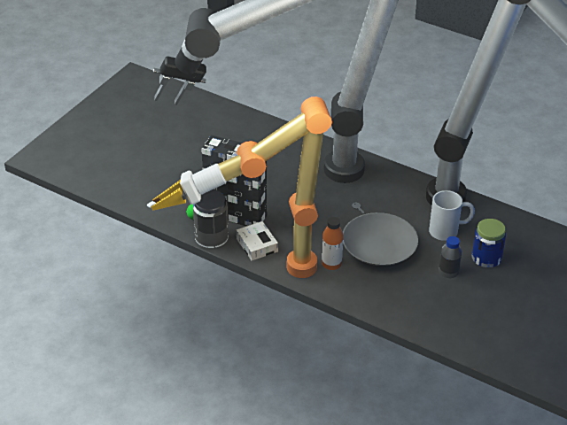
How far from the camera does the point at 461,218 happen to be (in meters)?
2.977

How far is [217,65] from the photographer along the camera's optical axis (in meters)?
4.721

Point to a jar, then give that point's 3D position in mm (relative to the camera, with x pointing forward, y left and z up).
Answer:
(489, 243), at (2785, -486, -72)

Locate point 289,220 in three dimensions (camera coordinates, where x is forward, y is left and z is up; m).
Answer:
(2.967, -0.014, -0.019)

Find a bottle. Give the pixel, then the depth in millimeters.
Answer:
(450,258), 2773 millimeters

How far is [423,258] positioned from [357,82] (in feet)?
1.497

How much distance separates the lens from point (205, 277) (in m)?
3.832

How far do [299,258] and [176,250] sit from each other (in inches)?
47.48

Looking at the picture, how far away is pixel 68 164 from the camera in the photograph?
312.4 centimetres

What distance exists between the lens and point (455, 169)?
293.1 centimetres

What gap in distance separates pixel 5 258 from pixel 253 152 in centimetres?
159.7

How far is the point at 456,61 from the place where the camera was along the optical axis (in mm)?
4756

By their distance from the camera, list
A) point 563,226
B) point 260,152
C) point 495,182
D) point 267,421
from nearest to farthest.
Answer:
1. point 260,152
2. point 563,226
3. point 267,421
4. point 495,182

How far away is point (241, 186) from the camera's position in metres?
2.865

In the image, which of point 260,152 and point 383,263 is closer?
point 260,152

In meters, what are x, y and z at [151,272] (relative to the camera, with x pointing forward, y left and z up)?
(3.848, 0.428, -0.195)

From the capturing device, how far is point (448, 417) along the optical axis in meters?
3.414

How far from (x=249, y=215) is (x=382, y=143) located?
1528 millimetres

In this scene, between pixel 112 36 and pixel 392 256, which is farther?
pixel 112 36
